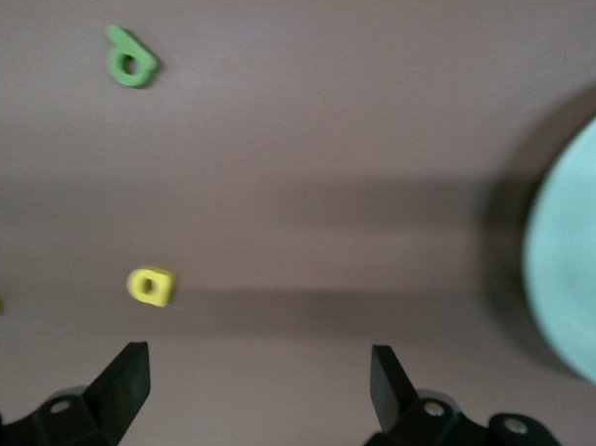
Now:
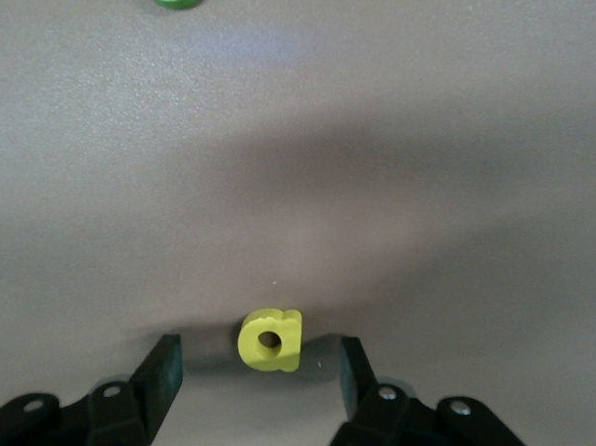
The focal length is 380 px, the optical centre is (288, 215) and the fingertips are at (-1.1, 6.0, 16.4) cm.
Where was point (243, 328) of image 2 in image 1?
[133, 272]
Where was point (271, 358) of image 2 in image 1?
[147, 295]
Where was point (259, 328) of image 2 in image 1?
[142, 275]
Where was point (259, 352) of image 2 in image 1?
[141, 290]
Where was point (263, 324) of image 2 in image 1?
[144, 273]
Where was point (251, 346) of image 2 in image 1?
[136, 285]
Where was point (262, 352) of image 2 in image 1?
[143, 290]
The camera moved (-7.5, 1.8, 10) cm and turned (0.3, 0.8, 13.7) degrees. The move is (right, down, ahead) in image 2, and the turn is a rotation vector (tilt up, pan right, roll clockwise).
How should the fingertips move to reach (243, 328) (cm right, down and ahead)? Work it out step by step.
Same point in image 1: (133, 272)
Lens distortion: small
With the camera's turn undone = (133, 272) rotated by (-0.3, -0.8, -13.7) degrees = (145, 310)
Parallax in x = 145 - 243 = -98 px
Pixels from centre = 145 - 288 = -143 px
Depth = (focal length × move right - pixels from centre × move ahead) / parallax = (380 × (-7.5) - (-143) × 10) / (-98) = (-2850 - (-1430)) / (-98) = -1420 / (-98) = 14.5 cm
Right of the camera = (x - centre x) × depth / focal length = (243 - 288) × 14.5 / 380 = -1.7 cm
Down from the camera = (y - centre y) × depth / focal length = (328 - 215) × 14.5 / 380 = 4.3 cm
Offset = (right, down, depth) - fingertips = (-1.7, 4.3, 14.5) - (-1.1, 6.0, 16.4) = (-0.6, -1.7, -1.9) cm
Is that point where the fingertips would close? no
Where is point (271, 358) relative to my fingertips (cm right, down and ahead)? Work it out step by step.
Same point in image 1: (147, 295)
Lens distortion: small
With the camera's turn undone = (147, 295) rotated by (-0.3, -0.8, -13.7) degrees = (164, 329)
Parallax in x = 164 - 271 = -107 px
Pixels from centre = 164 - 288 = -124 px
Depth = (focal length × move right - pixels from centre × move ahead) / parallax = (380 × (-7.5) - (-124) × 10) / (-107) = (-2850 - (-1240)) / (-107) = -1610 / (-107) = 15.0 cm
Right of the camera = (x - centre x) × depth / focal length = (271 - 288) × 15.0 / 380 = -0.7 cm
Down from the camera = (y - centre y) × depth / focal length = (358 - 215) × 15.0 / 380 = 5.6 cm
Offset = (right, down, depth) - fingertips = (-0.7, 5.6, 15.0) - (-1.1, 6.0, 16.4) = (0.4, -0.4, -1.4) cm
Is that point where the fingertips would close? yes
